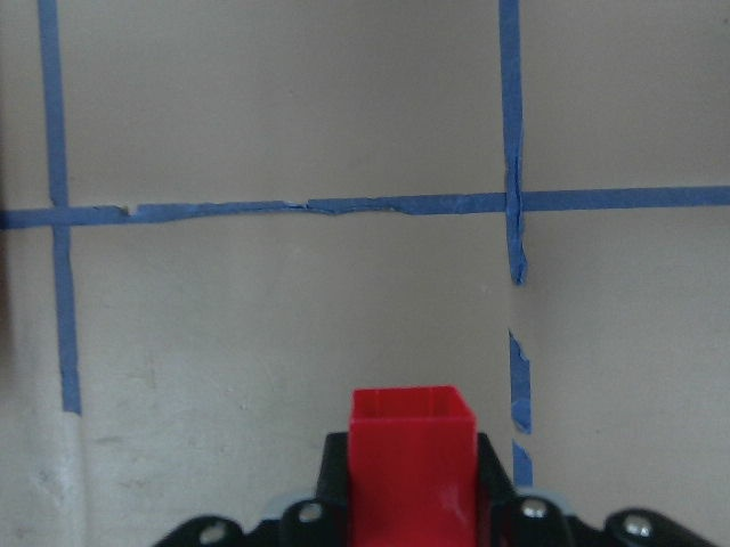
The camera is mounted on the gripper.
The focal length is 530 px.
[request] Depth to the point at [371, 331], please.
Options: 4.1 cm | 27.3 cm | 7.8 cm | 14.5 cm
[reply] 27.3 cm
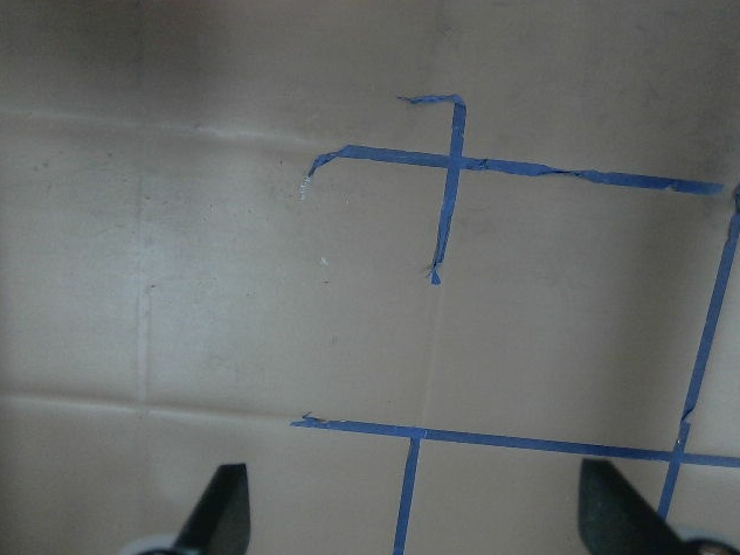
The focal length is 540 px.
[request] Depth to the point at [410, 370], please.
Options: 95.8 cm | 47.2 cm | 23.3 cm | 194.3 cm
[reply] 47.2 cm
